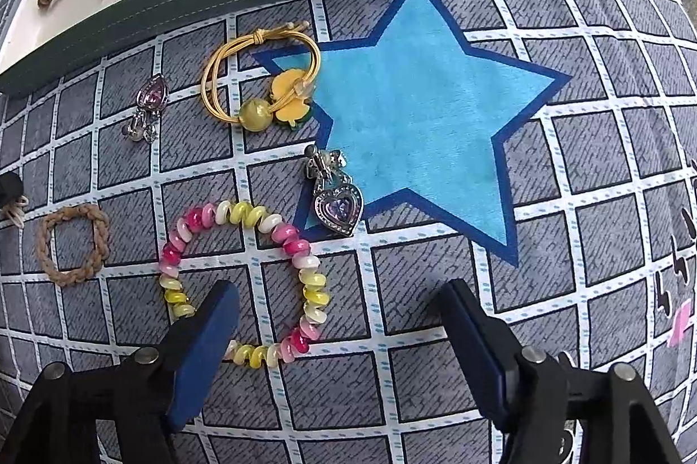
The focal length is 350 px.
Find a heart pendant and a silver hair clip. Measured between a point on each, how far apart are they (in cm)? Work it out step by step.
Heart pendant: pixel (336, 207), depth ≈ 12.7 cm
Silver hair clip: pixel (152, 96), depth ≈ 14.4 cm
Difference across the image ≈ 10.3 cm
Depth difference = 14.4 − 12.7 = 1.7 cm
Straight-line distance = √(difference across the image² + depth difference²) = √(10.3² + 1.7²) = 10.4 cm
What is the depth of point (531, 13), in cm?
13.1
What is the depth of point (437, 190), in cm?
12.7
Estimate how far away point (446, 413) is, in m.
0.114
